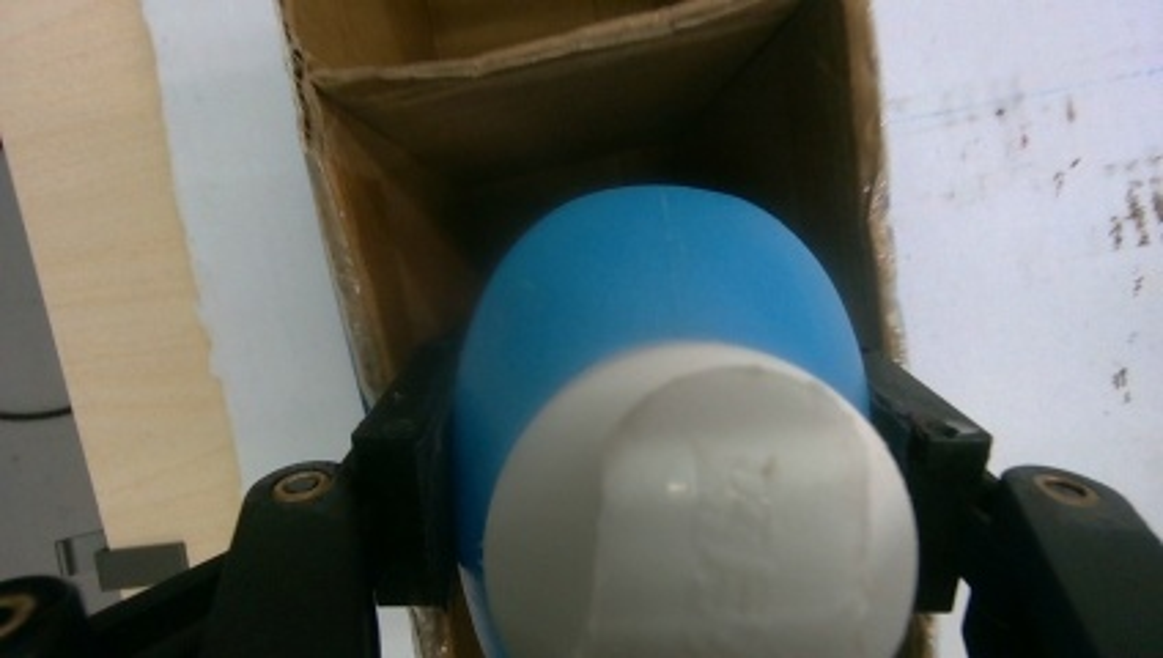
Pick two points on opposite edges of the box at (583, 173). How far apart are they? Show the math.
True span ≈ 9.6 cm
Endpoints: (318, 199), (877, 146)
Span in pixels = sqrt((877 - 318)^2 + (199 - 146)^2) = 562 px
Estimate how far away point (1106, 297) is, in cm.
27.2
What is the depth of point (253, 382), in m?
0.271
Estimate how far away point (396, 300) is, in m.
0.095
